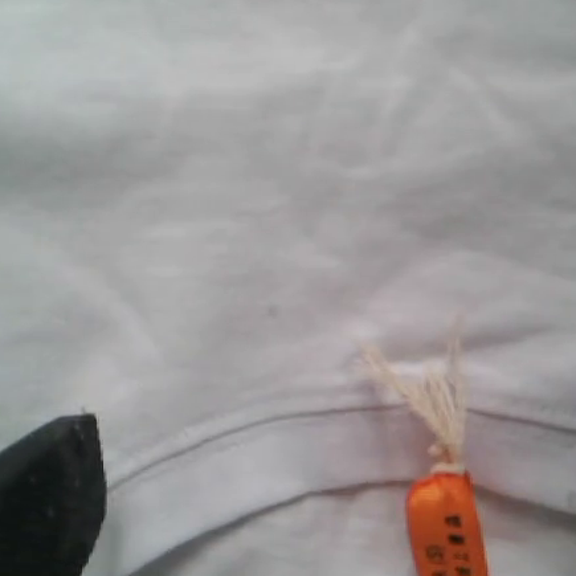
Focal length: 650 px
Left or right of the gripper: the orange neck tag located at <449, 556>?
Right.
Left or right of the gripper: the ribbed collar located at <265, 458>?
Left.
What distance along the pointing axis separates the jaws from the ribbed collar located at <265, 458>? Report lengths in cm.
Roughly 2.1 centimetres.
